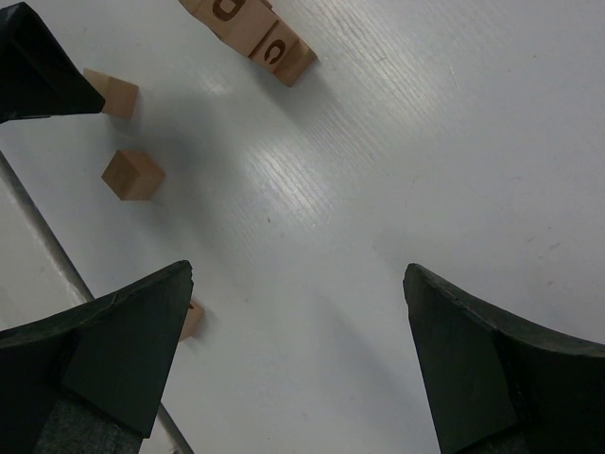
How far must I push the gripper forward so the fingertips line up with the wood block @ <301, 56>?
Answer: 6.6 in.
